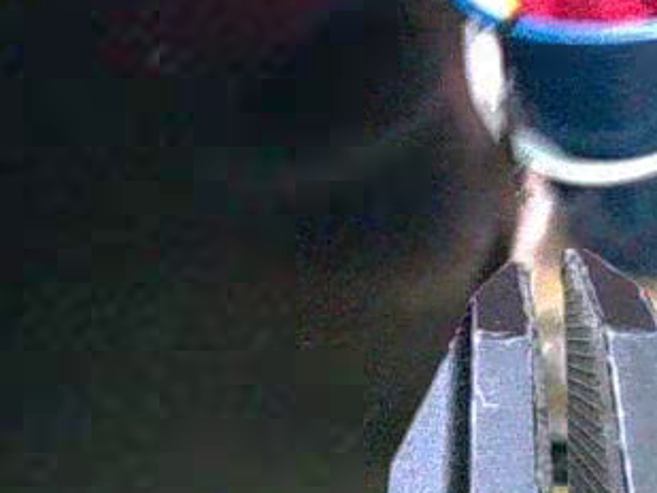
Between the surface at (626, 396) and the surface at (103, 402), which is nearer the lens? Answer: The surface at (626, 396).
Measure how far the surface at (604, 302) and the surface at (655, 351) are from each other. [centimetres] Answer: 0.9 cm.
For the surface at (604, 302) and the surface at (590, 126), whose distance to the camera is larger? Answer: The surface at (590, 126).
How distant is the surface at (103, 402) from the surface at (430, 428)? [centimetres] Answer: 32.1 cm.
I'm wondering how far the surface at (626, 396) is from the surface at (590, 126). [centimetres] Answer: 53.9 cm.
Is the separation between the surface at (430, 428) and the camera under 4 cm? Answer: No.
